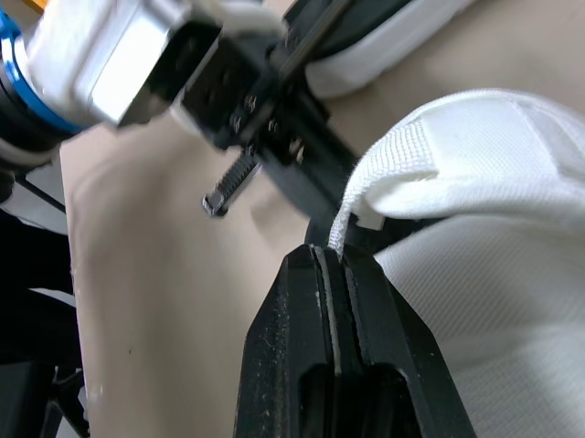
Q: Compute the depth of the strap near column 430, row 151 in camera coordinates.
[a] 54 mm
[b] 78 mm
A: b
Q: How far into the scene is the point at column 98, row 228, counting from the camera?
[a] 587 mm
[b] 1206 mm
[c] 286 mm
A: c
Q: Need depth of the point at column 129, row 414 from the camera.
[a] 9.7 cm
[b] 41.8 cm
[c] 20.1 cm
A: c
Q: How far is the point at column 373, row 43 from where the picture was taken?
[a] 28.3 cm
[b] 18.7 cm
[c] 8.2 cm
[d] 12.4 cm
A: b
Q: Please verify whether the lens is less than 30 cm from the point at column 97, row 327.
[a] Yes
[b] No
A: a
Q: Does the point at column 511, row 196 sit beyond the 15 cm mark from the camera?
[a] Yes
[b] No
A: b
